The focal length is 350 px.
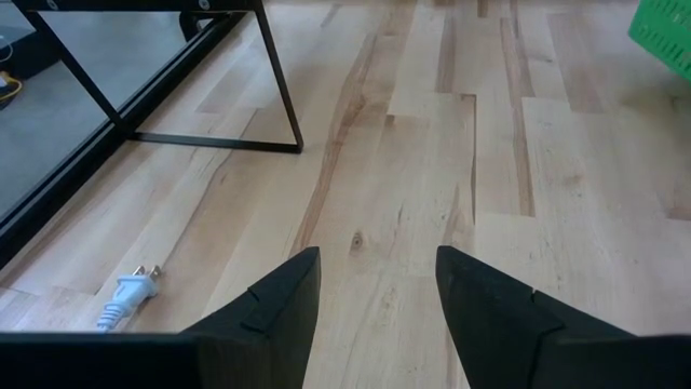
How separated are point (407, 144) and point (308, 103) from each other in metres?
0.128

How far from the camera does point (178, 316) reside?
0.237 m

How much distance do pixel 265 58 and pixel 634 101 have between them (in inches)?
16.36

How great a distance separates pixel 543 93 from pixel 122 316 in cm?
41.1

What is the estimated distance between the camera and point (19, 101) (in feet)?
6.416

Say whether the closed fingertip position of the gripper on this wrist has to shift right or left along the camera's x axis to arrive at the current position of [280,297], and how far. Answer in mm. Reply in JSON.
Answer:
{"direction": "left", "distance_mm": 24}

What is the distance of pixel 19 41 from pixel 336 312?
3.108 m

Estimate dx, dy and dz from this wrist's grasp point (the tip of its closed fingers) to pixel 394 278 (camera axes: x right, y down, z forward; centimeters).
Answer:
(2.1, 3.6, 13.0)

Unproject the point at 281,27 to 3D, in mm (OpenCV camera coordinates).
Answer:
(-100, -253, 516)

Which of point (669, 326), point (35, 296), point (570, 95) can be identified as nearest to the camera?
point (669, 326)

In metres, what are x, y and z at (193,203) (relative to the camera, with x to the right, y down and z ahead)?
(-0.135, 0.005, 0.303)

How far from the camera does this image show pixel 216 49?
0.494 meters

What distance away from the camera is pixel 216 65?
463 millimetres

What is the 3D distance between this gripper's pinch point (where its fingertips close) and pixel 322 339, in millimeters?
130

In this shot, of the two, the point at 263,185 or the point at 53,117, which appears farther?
the point at 53,117

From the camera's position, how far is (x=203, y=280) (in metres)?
0.253

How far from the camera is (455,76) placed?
39.0 cm

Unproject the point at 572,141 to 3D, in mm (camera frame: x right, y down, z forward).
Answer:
(198, -50, 307)

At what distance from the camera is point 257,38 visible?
0.501m

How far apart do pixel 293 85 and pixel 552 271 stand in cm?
32.4

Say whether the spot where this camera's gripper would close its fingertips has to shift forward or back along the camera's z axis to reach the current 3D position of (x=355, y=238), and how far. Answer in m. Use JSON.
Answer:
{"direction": "forward", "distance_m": 0.154}

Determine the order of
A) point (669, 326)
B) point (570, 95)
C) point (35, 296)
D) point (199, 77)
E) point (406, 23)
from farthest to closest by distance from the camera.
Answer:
point (406, 23) > point (199, 77) > point (570, 95) > point (35, 296) > point (669, 326)

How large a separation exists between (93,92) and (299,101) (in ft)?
0.651

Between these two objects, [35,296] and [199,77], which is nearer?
[35,296]

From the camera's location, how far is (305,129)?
355 millimetres

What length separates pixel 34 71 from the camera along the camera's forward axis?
234.6 centimetres

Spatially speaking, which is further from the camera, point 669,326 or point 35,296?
point 35,296
